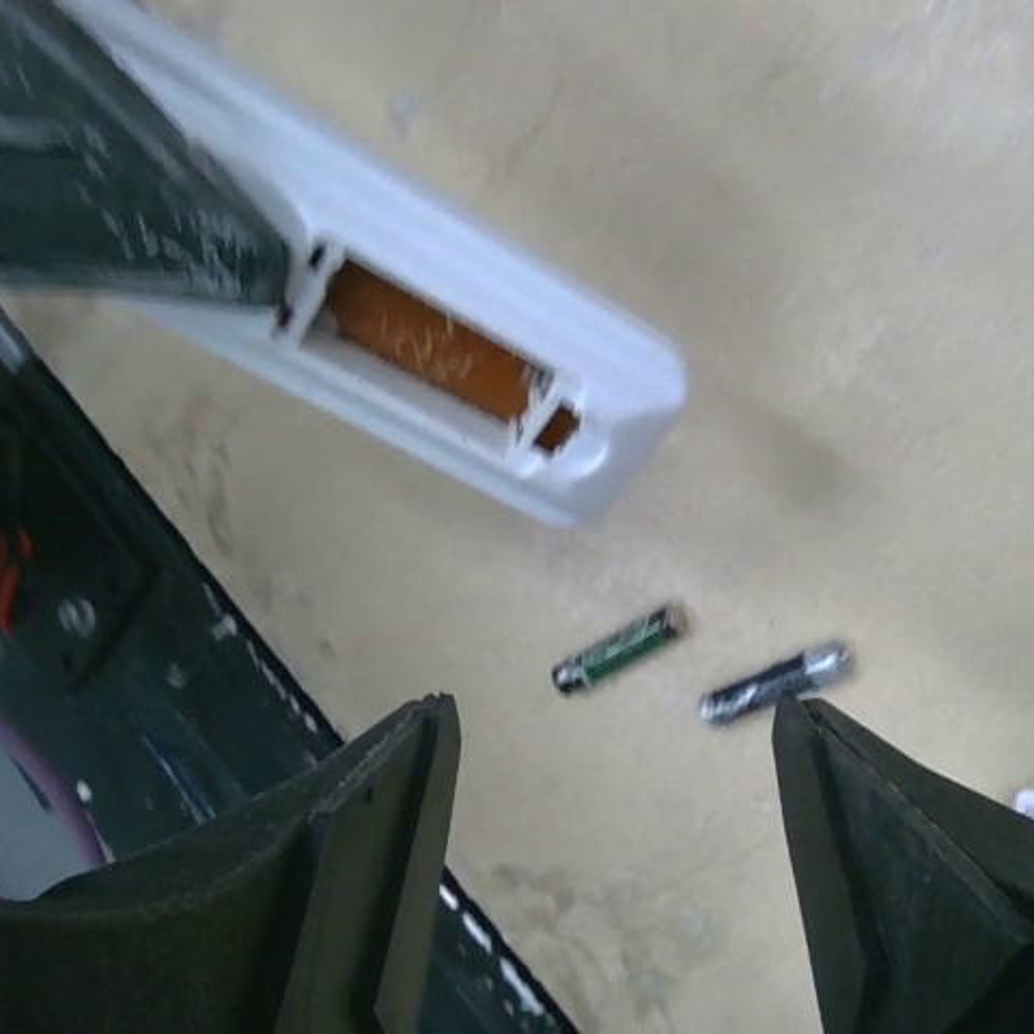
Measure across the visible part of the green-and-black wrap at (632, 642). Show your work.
Real size ≈ 4.5 cm
Edge pixels: (554, 686), (686, 613)
Apparent size = √((686 - 554)² + (686 - 613)²) = 151 px
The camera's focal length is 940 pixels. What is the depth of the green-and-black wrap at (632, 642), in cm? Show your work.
Depth = focal length · real size / apparent size = 940 · 4.5 / 151 = 28.0 cm
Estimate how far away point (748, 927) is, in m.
0.26
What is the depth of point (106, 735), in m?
0.37
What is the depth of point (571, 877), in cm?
28.6
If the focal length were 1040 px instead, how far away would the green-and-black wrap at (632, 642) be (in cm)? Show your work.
Depth = focal length · real size / apparent size = 1040 · 4.5 / 151 = 31.0 cm
